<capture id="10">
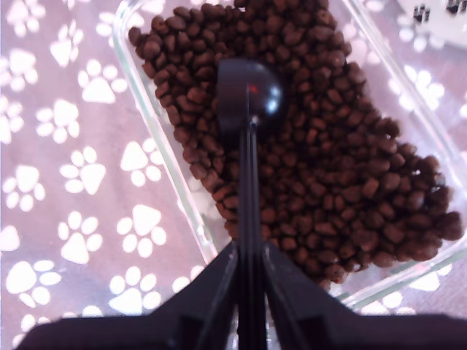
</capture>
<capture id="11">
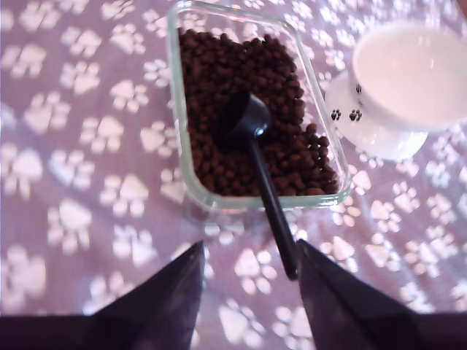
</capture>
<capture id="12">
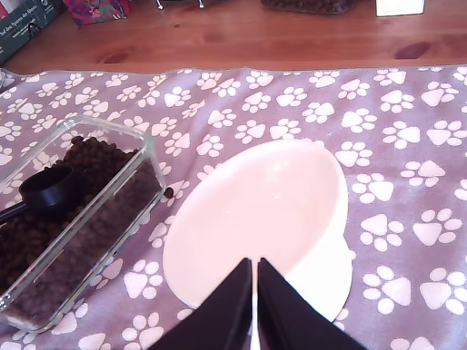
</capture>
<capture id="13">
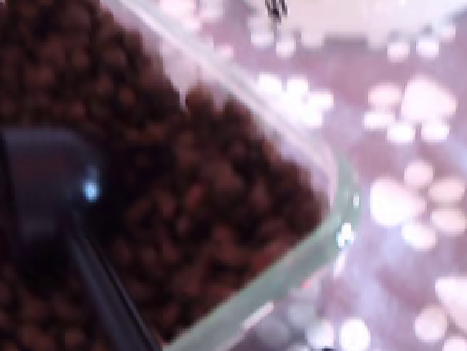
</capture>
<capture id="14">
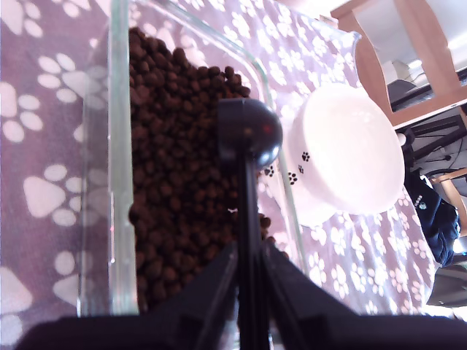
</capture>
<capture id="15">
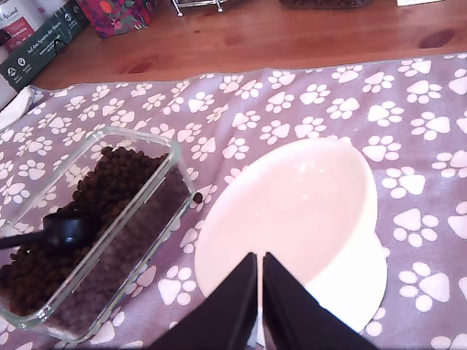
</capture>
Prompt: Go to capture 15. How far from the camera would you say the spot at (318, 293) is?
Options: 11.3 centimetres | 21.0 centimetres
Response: 21.0 centimetres

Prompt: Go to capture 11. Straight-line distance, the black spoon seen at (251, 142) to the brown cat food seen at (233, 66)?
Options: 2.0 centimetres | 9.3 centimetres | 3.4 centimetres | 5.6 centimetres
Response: 9.3 centimetres

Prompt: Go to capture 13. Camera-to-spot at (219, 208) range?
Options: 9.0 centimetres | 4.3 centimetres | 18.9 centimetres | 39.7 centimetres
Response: 18.9 centimetres

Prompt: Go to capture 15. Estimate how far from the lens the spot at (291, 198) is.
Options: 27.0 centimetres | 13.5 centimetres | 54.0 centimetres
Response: 27.0 centimetres

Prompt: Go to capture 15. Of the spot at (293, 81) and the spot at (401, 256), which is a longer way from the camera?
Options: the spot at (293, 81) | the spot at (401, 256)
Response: the spot at (293, 81)

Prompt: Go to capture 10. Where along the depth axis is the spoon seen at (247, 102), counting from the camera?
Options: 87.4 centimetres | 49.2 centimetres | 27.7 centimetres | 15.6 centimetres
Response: 15.6 centimetres

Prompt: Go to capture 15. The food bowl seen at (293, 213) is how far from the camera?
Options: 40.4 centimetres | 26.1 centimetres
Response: 26.1 centimetres

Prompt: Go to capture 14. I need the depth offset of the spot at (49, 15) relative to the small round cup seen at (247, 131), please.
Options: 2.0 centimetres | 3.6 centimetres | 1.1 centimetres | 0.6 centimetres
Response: 3.6 centimetres

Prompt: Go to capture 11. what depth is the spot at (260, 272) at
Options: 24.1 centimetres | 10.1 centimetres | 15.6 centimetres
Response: 24.1 centimetres

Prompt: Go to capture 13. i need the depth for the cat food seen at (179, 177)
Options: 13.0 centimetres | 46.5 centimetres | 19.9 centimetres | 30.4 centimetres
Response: 19.9 centimetres

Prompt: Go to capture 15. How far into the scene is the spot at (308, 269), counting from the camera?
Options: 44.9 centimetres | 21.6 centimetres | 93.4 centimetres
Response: 21.6 centimetres

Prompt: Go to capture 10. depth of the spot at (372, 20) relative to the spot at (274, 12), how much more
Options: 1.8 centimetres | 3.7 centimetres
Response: 3.7 centimetres

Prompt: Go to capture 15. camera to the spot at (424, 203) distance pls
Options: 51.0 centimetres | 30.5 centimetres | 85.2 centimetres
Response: 30.5 centimetres

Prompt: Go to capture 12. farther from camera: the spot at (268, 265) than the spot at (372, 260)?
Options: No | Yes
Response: No

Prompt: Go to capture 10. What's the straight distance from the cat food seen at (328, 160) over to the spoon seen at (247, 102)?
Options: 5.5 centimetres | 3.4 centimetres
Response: 5.5 centimetres

